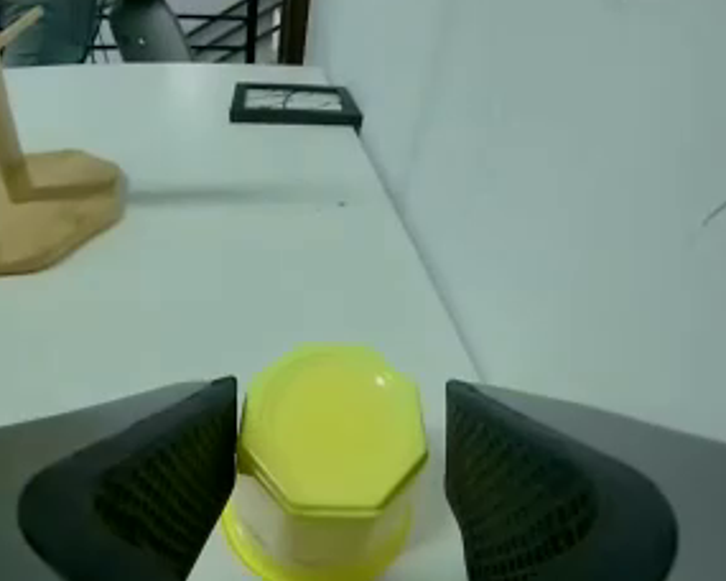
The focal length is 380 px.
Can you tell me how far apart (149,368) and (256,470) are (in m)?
0.117

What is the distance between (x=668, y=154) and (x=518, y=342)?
4.20 inches

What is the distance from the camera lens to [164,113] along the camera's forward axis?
0.381 m

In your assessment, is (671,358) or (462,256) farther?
(462,256)

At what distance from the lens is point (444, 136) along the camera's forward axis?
23.4 cm

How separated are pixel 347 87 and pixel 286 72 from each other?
153mm

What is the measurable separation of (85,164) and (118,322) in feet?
0.576

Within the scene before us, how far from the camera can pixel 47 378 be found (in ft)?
0.517

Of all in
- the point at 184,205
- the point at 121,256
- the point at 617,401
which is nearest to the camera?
the point at 617,401

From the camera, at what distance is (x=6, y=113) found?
0.179 meters

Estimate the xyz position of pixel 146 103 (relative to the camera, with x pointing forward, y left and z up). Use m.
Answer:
(0.393, 0.269, 0.221)

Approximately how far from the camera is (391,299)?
23.6cm

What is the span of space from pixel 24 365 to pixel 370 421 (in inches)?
7.13

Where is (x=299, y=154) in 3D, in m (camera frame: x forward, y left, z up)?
(0.352, 0.062, 0.131)

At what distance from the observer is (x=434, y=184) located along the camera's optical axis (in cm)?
25.4

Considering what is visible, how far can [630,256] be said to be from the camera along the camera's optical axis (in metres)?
0.116

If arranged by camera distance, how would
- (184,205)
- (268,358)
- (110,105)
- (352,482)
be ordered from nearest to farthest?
(352,482)
(268,358)
(184,205)
(110,105)

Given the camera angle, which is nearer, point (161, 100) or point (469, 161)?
point (469, 161)

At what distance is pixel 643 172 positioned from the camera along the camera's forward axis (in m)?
0.105

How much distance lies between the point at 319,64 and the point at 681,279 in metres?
0.731

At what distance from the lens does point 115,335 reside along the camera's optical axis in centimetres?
18.4

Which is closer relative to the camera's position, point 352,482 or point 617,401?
point 352,482

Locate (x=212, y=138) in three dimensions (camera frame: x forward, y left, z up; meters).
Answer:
(0.352, 0.154, 0.150)
